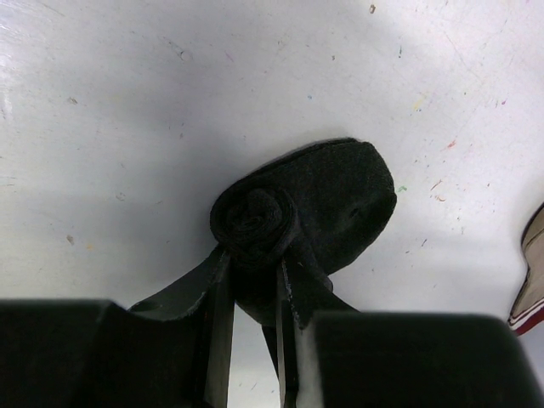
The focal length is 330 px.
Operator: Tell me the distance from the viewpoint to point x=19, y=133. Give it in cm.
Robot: around 9.6 cm
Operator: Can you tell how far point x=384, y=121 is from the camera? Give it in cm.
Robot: around 16.1 cm
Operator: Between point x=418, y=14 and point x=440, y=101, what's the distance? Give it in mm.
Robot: around 50 mm
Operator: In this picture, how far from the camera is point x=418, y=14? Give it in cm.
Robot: around 13.7 cm
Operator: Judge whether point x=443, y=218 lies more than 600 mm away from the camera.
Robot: no
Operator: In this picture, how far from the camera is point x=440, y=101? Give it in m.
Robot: around 0.171 m
